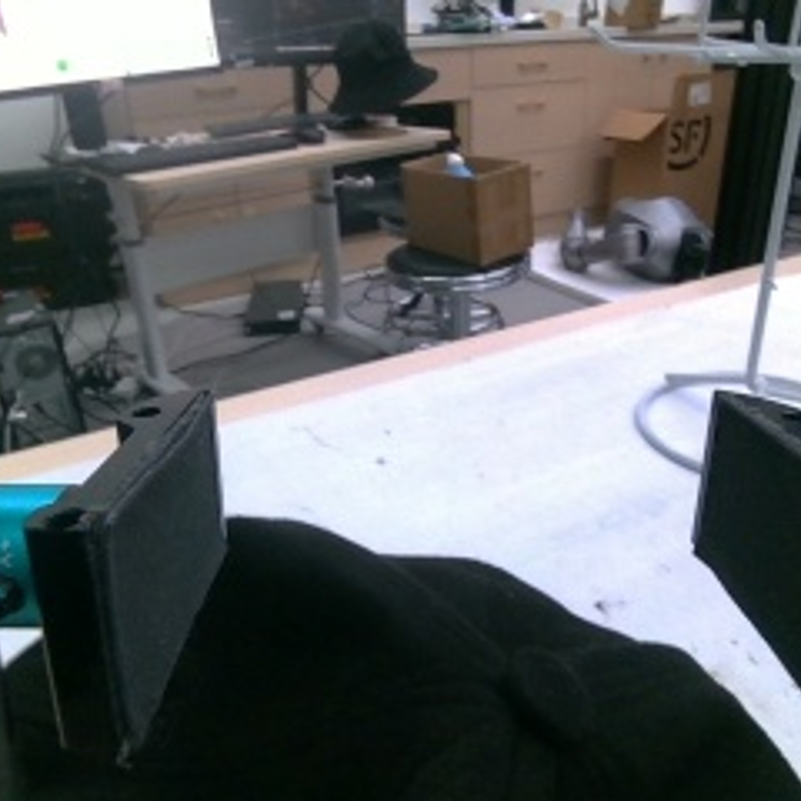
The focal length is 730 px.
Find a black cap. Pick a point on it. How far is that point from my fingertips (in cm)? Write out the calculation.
Where the fingertips would meet: at (455, 441), depth ≈ 11.2 cm
Black cap: at (382, 78), depth ≈ 164.2 cm
Ahead = object depth − fingertip depth = 164.2 − 11.2 = 153.0 cm
Right of the fingertips ≈ -2.1 cm
Down from the fingertips ≈ -73.5 cm
Straight-line distance = √(ahead² + right² + down²) = √(153.0² + (-2.1)² + (-73.5)²) = 169.8 cm
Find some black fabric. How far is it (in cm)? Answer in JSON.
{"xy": [392, 675], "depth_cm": 15.2}
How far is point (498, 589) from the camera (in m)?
0.225
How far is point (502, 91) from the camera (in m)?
2.913
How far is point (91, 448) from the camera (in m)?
0.448
